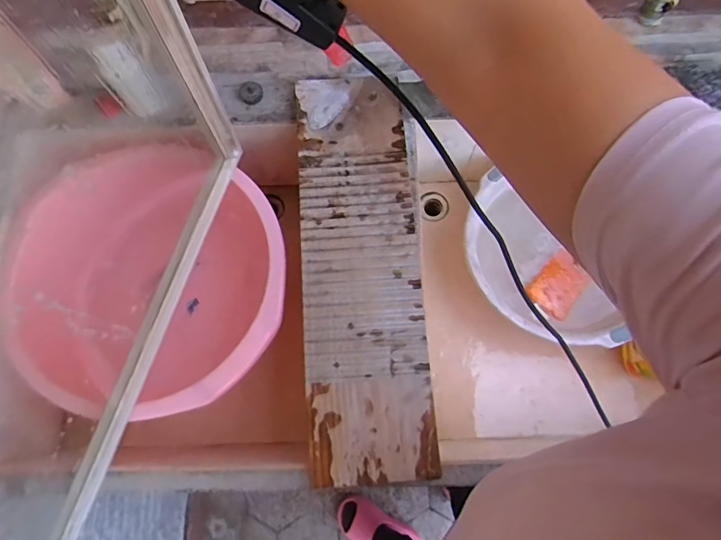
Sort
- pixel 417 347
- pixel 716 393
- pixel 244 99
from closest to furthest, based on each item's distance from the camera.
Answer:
pixel 716 393 → pixel 417 347 → pixel 244 99

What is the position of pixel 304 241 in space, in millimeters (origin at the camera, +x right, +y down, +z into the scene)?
(-79, -41, 637)

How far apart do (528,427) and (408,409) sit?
0.310 meters

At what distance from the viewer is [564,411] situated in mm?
751

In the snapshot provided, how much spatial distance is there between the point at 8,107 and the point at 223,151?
349mm

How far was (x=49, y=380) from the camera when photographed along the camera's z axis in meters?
0.608

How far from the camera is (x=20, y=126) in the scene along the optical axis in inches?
27.48

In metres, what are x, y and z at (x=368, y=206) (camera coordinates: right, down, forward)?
(0.012, -0.092, 0.650)

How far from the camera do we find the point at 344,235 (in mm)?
639

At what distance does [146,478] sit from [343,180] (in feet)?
1.538

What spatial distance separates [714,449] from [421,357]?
433 mm

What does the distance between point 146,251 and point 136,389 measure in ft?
0.972

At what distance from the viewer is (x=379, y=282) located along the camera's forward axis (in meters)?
0.616

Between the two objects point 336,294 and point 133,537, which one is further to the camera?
point 133,537

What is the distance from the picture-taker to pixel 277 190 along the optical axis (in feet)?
2.941

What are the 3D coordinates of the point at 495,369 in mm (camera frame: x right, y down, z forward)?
(237, 175, 788)

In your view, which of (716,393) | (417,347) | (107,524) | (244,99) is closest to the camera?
(716,393)

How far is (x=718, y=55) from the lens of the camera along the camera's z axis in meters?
0.669

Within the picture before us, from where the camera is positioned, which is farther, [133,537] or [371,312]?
[133,537]

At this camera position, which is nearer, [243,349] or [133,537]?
[243,349]

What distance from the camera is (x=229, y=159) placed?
0.674 m

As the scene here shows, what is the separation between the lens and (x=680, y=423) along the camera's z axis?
175 mm

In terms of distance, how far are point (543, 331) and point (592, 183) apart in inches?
22.21
